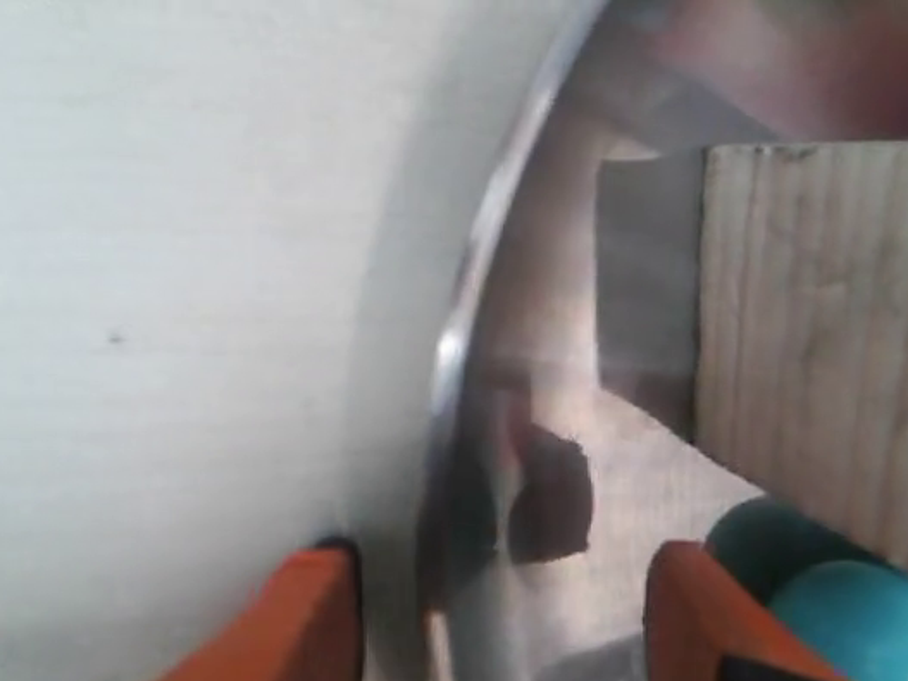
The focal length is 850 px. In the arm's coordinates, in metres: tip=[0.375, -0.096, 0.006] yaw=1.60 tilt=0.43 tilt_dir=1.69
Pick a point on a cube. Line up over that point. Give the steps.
Cube: pixel (831, 345)
Going straight down, the gripper lands at: (503, 590)
Error right in the picture ≈ 0.036 m
Error up in the picture ≈ 0.038 m
Picture right, in the arm's axes = (cos(yaw), sin(yaw)) = (cos(1.60), sin(1.60)) = (-0.029, 1.000)
Picture up, in the arm's axes = (-sin(yaw), cos(yaw)) = (-1.000, -0.029)
Move = error right × picture right + error up × picture up = 0.036 × (-0.029, 1.000) + 0.038 × (-1.000, -0.029) = (-0.039, 0.035) m
New position = tip + move = (0.375, -0.096) + (-0.039, 0.035) = (0.336, -0.061) m
Length of the move = √((-0.039)² + 0.035²) = 0.052 m
Lined up before the move (within 0.02 m)? 0.052 ≥ 0.02, so no
